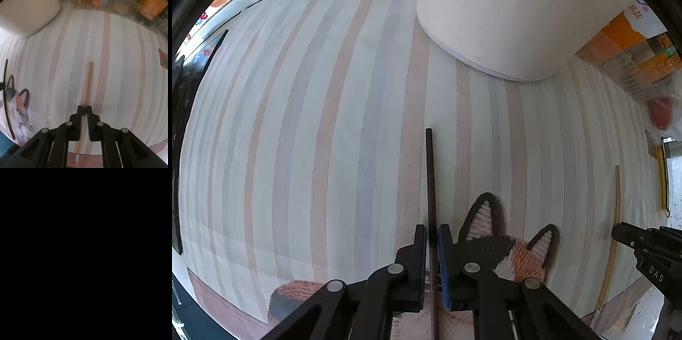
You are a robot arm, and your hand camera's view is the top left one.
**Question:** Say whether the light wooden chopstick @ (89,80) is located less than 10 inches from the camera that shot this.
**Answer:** yes

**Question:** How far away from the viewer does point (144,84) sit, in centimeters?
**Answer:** Close to 11.7 centimeters.

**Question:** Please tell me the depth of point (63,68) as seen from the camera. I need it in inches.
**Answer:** Roughly 4.9 inches.

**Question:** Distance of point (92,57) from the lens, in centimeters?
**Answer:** 12.2 centimeters.

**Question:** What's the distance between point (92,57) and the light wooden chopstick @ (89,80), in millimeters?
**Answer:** They're about 36 millimeters apart.

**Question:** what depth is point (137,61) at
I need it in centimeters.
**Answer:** 11.8 centimeters.

